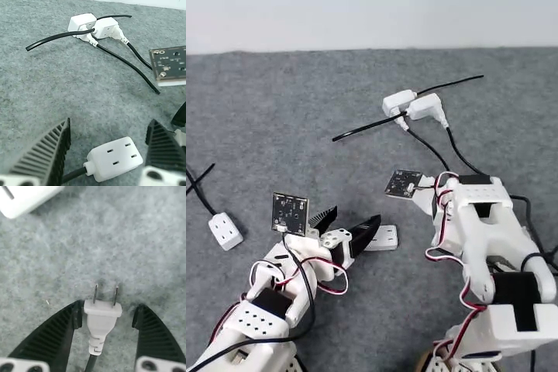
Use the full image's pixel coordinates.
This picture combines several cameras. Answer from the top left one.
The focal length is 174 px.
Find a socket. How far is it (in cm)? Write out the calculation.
Position in the image: (114, 158)
Endpoints: (86, 170), (136, 149)
Size in pixels = sqrt((136 - 86)^2 + (170 - 149)^2) = 54 px
Physical size: about 5.6 cm
Depth = focal length * physical size / size in pixels = 174 * 5.6 / 54 = 18.0 cm
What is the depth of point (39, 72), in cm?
23.6
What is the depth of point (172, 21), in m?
0.470
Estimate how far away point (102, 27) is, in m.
0.296
